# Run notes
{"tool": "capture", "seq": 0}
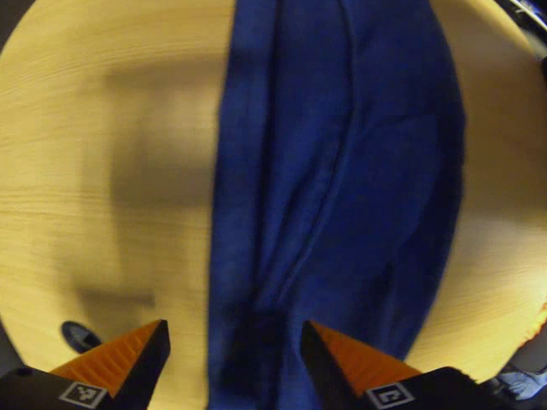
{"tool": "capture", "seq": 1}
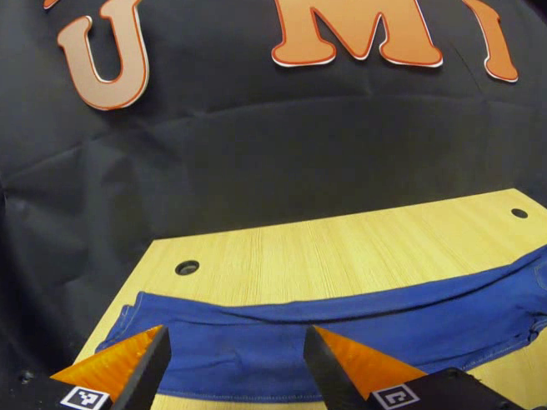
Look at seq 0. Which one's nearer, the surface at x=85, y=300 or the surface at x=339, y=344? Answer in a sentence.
The surface at x=339, y=344 sits closer.

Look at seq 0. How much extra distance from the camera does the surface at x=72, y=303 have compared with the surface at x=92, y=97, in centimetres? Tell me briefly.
3.2 centimeters more distance.

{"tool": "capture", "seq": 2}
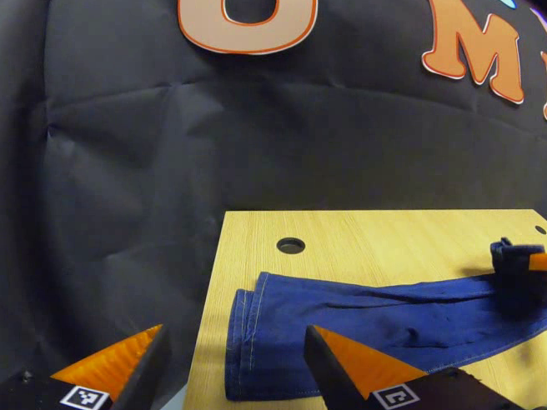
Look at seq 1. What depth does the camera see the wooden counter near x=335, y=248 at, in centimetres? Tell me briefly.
Roughly 54.7 centimeters.

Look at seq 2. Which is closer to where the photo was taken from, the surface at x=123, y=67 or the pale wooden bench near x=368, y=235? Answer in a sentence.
It's the surface at x=123, y=67.

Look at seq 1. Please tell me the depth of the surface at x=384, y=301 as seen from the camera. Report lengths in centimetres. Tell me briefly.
Roughly 36.8 centimeters from the viewpoint.

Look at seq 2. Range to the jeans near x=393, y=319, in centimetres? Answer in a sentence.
The camera is 33.3 centimeters from the jeans near x=393, y=319.

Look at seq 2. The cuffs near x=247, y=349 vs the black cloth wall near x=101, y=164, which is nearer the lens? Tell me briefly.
the cuffs

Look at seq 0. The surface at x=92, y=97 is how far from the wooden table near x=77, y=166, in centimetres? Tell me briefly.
Roughly 6.5 centimeters in a straight line.

